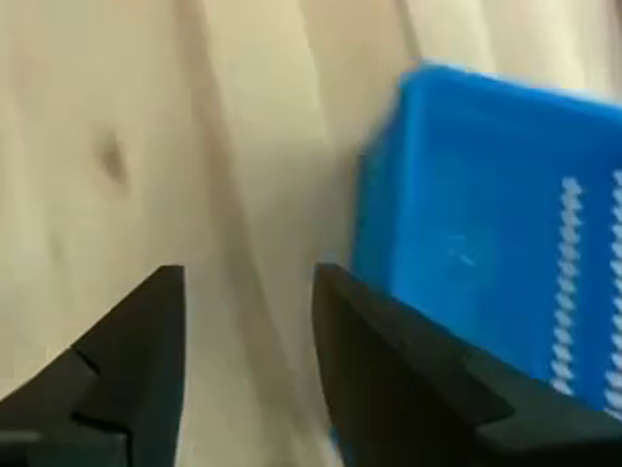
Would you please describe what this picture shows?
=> A close, slightly blurry view shows two dark gripper fingers over a light wooden surface, with a blue plastic basket on the right.
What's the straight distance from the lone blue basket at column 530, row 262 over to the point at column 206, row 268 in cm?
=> The segment joining the lone blue basket at column 530, row 262 and the point at column 206, row 268 has a length of 13.8 cm.
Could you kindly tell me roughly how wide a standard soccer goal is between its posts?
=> A standard soccer goal is about 7.32 metres wide between its posts.
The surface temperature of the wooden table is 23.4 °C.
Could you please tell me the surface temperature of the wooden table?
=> 23.4 °C
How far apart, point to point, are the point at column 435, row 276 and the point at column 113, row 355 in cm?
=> The estimated distance from the point at column 113, row 355 to the point at column 435, row 276 is 22.4 cm.
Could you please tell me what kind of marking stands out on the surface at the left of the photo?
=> A dark brown knot and wood grain
